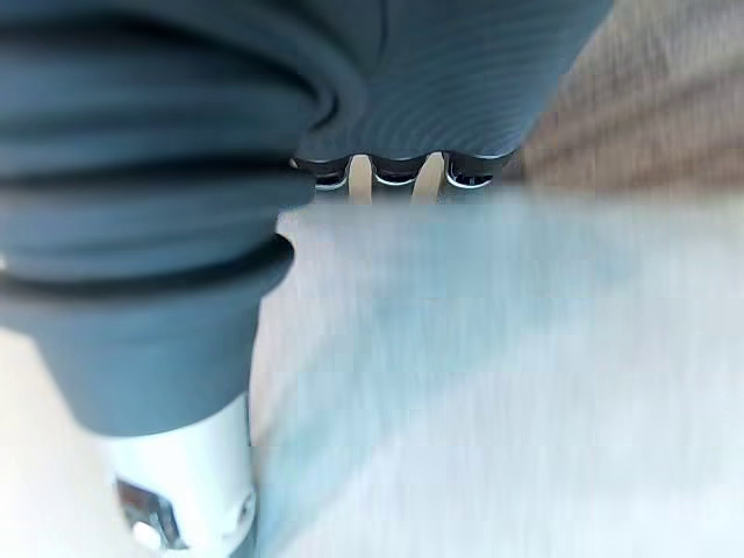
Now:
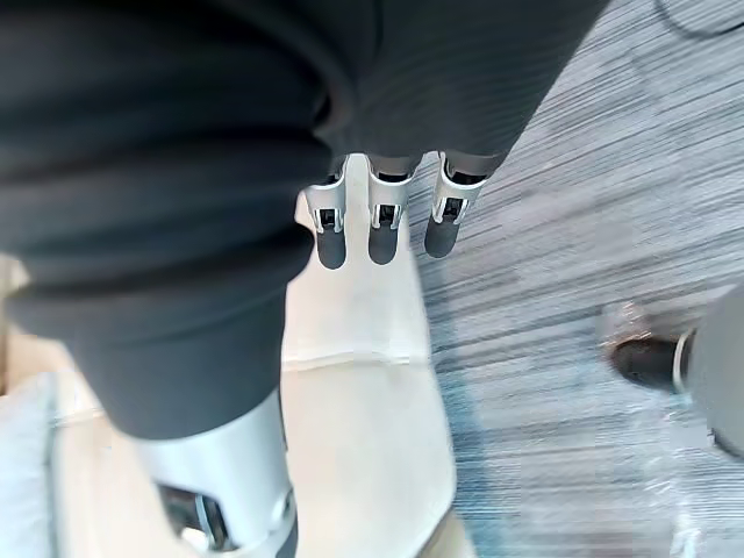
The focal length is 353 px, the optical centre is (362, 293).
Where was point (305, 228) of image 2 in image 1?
on the gripper
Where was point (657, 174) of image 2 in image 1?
out of view
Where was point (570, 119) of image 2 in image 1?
out of view
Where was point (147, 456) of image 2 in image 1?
on the gripper
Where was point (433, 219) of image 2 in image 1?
moved
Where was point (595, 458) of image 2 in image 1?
out of view
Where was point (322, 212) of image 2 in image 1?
moved
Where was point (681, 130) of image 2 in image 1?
out of view
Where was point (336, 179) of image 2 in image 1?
on the gripper
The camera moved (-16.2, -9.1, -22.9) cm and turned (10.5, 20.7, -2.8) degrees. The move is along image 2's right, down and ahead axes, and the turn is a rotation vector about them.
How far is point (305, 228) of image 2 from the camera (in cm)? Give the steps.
Same point in image 1: it moves with the camera, so can't triangulate
Depth ≈ 7.3 cm
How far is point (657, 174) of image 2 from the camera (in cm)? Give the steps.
Same point in image 1: out of view, so can't triangulate
Depth ≈ 47.9 cm
